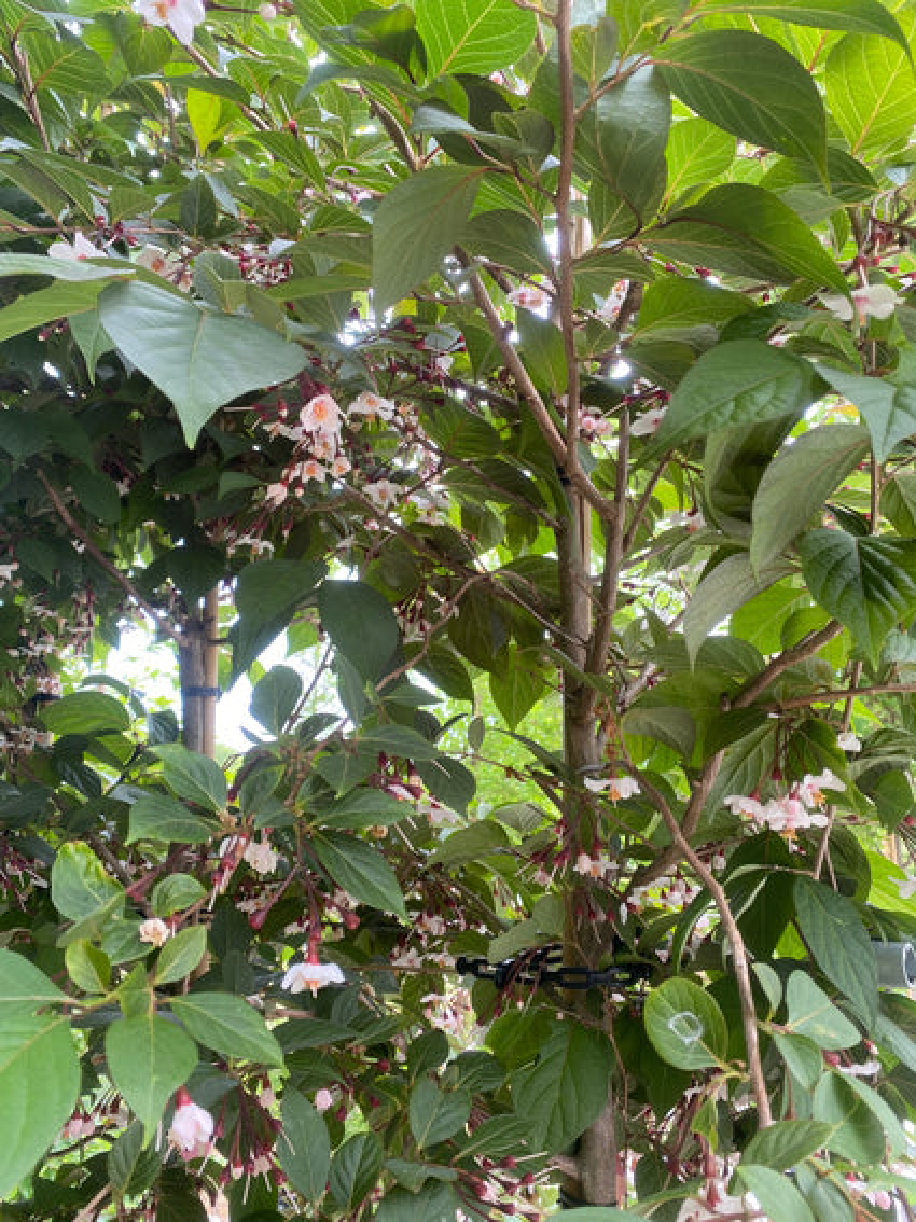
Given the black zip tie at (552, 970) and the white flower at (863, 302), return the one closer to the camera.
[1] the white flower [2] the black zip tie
1
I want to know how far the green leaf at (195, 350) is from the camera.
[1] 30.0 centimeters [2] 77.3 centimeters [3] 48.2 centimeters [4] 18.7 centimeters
2
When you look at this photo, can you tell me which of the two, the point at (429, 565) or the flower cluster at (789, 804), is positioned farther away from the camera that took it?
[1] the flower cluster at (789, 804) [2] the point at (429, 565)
2
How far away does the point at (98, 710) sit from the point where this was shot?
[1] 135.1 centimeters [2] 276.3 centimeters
1
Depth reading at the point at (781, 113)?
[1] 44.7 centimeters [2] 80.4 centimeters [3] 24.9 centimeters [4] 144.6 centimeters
2
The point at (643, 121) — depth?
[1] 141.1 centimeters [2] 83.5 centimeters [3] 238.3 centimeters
2
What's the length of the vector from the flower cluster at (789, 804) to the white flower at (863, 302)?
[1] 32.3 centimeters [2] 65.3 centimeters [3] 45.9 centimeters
1
